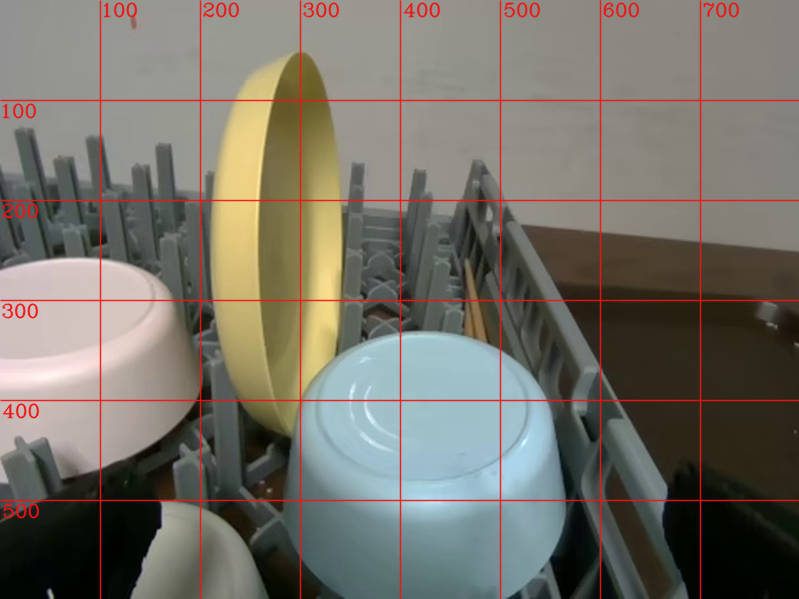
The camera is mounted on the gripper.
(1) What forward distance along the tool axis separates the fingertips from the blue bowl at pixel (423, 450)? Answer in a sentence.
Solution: Counting only the direction the gripper points, the blue bowl at pixel (423, 450) is ahead of the jaw tips by 2.9 inches.
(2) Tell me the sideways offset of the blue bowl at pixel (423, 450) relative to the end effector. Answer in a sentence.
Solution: Seen from the wrist camera, the blue bowl at pixel (423, 450) is offset from the fingertips by 0.3 inches to the right.
